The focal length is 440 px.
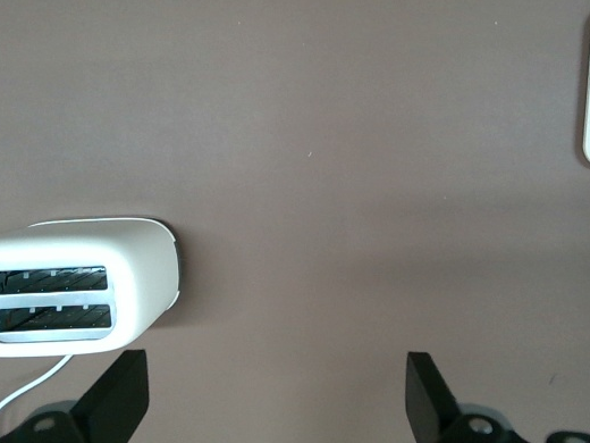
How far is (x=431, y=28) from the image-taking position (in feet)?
1.90

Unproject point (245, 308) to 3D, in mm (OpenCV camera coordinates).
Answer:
(-70, 123, 631)

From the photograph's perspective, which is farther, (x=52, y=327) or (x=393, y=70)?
(x=393, y=70)

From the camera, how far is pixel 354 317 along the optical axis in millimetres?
629

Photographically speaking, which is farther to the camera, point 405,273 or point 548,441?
point 405,273

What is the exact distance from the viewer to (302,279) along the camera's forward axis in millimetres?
624

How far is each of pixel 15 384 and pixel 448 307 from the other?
638 millimetres

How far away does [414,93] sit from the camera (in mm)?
589

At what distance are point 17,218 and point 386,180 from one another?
0.52 metres

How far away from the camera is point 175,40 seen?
0.59 m

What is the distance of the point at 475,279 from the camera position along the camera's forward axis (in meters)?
0.62

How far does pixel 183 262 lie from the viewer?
62.4cm

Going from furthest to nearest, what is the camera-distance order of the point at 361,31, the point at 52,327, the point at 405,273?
the point at 405,273, the point at 361,31, the point at 52,327

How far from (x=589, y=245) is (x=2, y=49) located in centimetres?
85.4

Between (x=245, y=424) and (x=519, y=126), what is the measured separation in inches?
22.66

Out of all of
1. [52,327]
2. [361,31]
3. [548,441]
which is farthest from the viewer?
[361,31]

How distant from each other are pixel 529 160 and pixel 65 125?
0.64 meters

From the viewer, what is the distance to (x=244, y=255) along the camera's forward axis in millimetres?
621

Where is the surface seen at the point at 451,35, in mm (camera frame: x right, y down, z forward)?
(210, -249, 578)

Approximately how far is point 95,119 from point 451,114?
0.48 m

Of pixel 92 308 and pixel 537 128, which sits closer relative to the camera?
pixel 92 308

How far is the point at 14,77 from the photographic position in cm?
59.5

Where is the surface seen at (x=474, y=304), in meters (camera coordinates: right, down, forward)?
(0.257, 0.119, 0.624)
